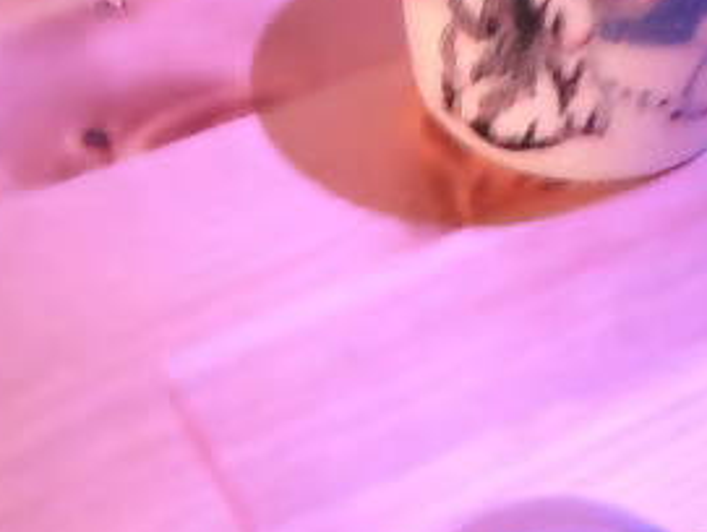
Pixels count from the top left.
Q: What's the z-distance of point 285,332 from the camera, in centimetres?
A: 21.0 cm
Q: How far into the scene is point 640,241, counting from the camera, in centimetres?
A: 22.0 cm
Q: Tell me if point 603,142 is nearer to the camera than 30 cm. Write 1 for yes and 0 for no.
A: 1
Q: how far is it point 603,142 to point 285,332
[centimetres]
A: 6.9 cm
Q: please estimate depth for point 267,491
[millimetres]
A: 190 mm
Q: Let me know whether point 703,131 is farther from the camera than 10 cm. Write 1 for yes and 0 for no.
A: 1
